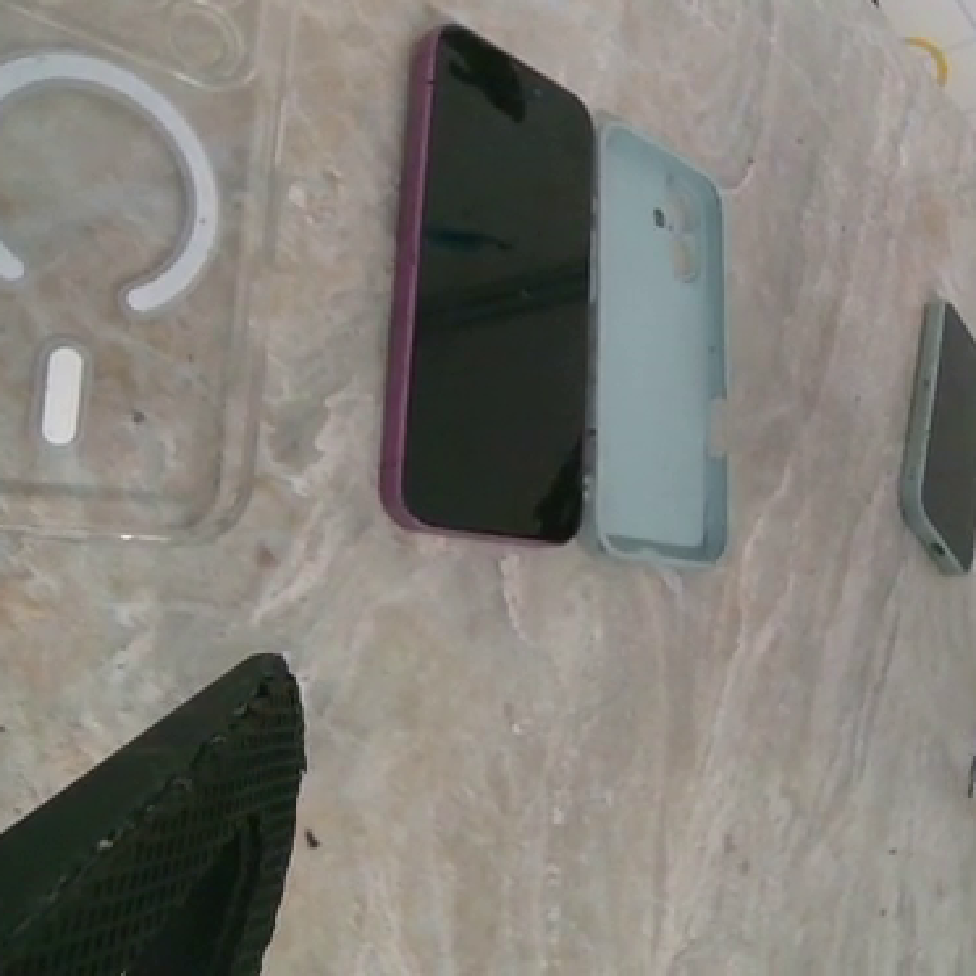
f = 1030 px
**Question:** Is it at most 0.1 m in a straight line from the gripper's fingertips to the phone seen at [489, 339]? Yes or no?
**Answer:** No

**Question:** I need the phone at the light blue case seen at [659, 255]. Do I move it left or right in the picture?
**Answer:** right

